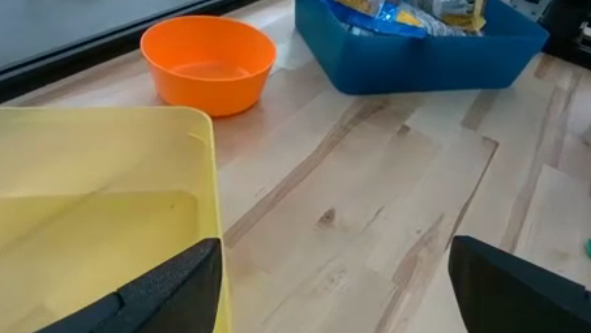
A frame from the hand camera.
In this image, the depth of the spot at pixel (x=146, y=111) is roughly 26.5 centimetres.
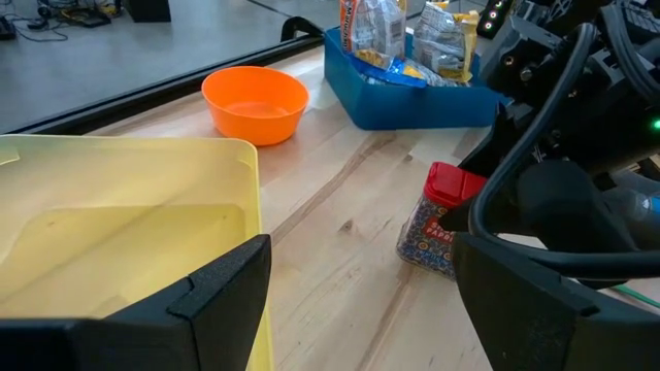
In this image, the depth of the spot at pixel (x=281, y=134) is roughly 37.3 centimetres.
